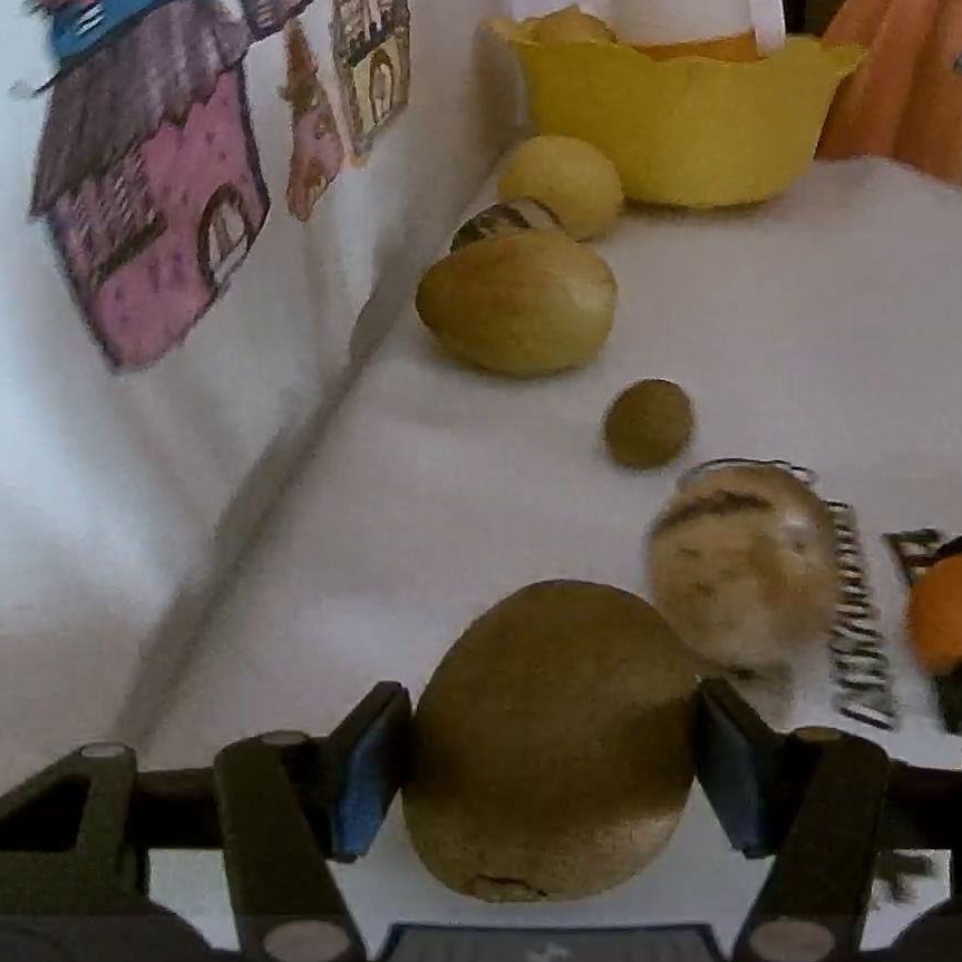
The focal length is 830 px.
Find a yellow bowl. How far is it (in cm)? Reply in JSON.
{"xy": [693, 128], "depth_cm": 38.2}
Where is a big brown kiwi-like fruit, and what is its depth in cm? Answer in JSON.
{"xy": [551, 732], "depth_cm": 13.1}
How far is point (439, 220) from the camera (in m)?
0.364
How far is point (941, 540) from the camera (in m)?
0.238
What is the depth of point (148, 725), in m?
0.173
